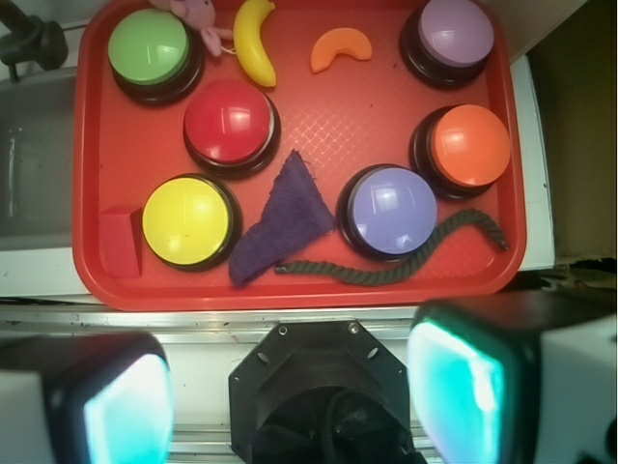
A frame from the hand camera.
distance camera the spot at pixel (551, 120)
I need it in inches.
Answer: The spot at pixel (551, 120) sits about 11.9 in away.
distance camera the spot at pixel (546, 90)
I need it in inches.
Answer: The spot at pixel (546, 90) sits about 12.0 in away.
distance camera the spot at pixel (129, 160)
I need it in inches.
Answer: The spot at pixel (129, 160) sits about 11.5 in away.
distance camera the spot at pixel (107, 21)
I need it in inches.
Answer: The spot at pixel (107, 21) sits about 11.3 in away.
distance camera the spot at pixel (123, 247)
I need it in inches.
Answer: The spot at pixel (123, 247) sits about 10.9 in away.
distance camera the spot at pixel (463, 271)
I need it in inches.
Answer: The spot at pixel (463, 271) sits about 11.5 in away.
